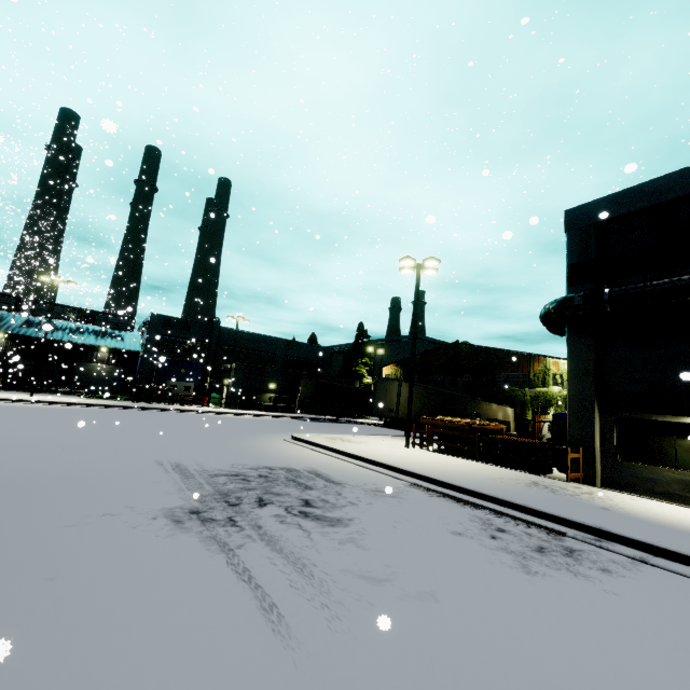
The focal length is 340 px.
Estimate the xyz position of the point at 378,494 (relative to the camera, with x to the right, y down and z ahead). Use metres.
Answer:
(0.88, 3.87, 8.94)

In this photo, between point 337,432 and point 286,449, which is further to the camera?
point 337,432

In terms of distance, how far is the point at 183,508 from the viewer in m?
6.53

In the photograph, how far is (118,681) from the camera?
2.63 meters

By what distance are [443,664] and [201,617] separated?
237 cm

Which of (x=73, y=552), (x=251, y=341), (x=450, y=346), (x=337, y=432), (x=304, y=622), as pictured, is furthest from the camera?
(x=251, y=341)

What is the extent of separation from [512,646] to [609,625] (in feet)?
4.89

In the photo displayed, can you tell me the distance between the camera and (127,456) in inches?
414

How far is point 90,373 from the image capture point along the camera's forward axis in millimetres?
42469

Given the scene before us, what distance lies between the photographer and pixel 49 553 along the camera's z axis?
4.42 metres

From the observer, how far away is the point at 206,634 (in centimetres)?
324

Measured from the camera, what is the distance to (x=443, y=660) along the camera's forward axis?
10.5ft

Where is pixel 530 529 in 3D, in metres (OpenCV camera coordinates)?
(3.91, 3.89, 7.26)

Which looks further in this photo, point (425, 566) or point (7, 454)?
point (7, 454)

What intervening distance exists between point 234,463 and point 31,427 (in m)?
9.87

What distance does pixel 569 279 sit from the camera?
555 inches

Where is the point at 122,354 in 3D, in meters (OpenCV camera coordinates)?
(-28.62, 1.18, 44.34)

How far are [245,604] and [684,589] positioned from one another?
6384 millimetres

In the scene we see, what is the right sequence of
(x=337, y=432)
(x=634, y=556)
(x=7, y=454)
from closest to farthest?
1. (x=634, y=556)
2. (x=7, y=454)
3. (x=337, y=432)

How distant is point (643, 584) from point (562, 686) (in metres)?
3.41

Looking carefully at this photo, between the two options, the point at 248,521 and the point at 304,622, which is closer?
the point at 304,622

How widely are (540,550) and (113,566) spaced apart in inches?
264

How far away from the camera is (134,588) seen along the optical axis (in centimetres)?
384
